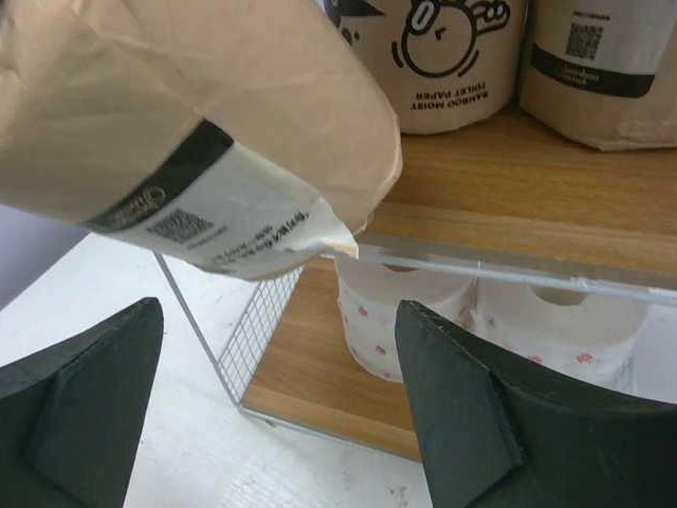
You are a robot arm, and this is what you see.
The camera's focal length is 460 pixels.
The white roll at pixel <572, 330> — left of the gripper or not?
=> No.
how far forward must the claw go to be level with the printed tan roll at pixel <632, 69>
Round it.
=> 10 centimeters.
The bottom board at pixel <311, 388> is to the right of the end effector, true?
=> Yes.
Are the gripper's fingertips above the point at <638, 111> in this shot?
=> No.
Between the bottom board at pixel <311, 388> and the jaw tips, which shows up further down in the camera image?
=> The bottom board at pixel <311, 388>.
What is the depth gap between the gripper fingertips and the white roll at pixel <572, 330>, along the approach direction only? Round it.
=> 7 centimeters.
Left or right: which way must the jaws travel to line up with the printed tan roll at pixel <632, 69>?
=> Right.
